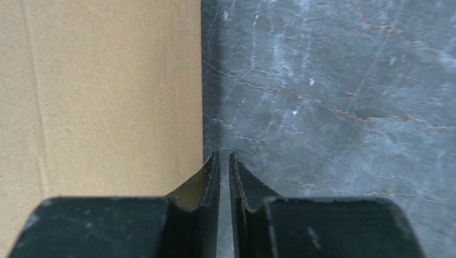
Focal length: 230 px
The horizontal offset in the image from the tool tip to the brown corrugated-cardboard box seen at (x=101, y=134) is 3.4 inches left.
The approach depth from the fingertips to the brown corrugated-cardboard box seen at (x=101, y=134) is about 0.8 inches.
